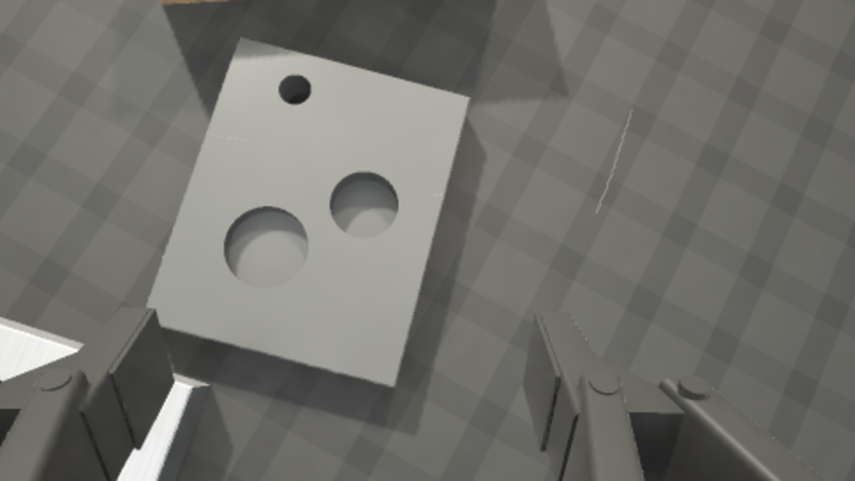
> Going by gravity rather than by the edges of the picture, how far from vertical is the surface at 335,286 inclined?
roughly 90 degrees
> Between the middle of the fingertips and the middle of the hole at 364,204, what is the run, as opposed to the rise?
roughly 0.04 m
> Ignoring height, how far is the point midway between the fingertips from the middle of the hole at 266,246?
roughly 0.04 m
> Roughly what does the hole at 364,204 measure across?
roughly 0.02 m
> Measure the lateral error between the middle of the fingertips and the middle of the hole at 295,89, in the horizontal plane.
roughly 0.08 m
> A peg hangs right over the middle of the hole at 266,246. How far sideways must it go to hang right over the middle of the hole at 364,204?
roughly 0.03 m
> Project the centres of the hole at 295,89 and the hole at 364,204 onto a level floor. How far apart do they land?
roughly 0.04 m
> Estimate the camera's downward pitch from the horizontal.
roughly 77 degrees
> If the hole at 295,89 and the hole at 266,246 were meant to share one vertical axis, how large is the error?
roughly 0.05 m
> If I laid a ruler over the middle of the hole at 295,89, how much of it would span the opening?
roughly 0.01 m
